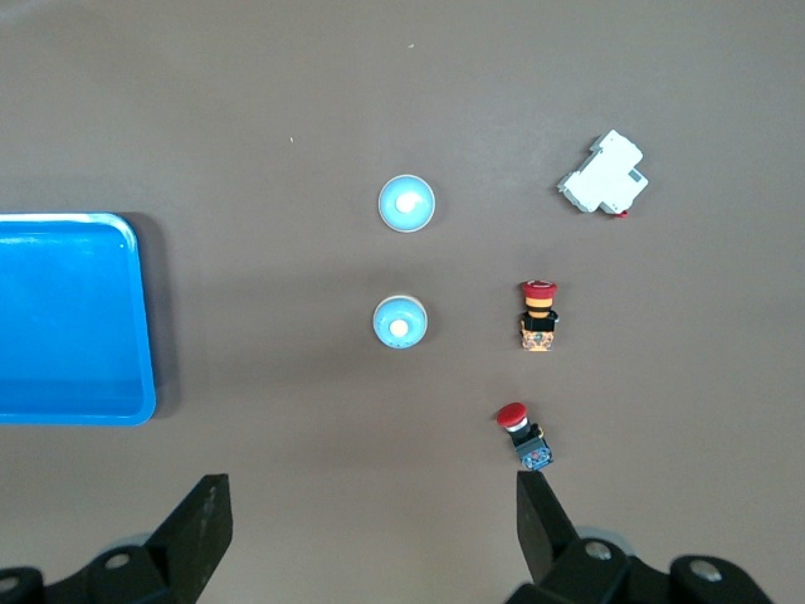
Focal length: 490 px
How broad is the white plastic block, in cm?
approximately 8.2 cm
Give the 3D distance separating the red-capped button at <512, 414> and the tray at <73, 327>. Use cm.
approximately 56.2 cm
quick check: the tray or the white plastic block closer to cam?
the white plastic block
